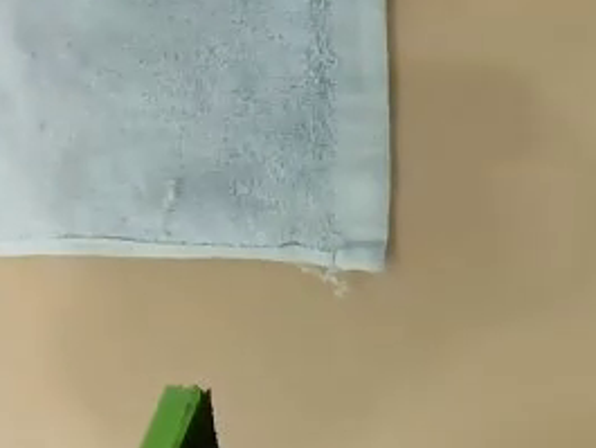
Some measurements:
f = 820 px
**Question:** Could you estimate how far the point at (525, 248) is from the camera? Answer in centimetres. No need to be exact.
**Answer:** I'd estimate 27 cm.

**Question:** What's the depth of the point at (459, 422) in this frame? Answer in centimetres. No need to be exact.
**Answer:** Roughly 31 cm.

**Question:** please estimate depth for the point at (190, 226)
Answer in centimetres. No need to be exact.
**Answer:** 30 cm.

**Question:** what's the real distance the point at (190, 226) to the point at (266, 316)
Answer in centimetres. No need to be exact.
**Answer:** Best guess: 4 cm.

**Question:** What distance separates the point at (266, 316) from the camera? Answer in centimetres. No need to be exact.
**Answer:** I'd estimate 31 cm.

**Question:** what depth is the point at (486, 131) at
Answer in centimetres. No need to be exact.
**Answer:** Maybe 25 cm.

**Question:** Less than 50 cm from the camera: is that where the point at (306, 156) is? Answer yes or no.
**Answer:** yes

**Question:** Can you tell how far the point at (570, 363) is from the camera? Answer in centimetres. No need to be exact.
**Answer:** About 28 cm.

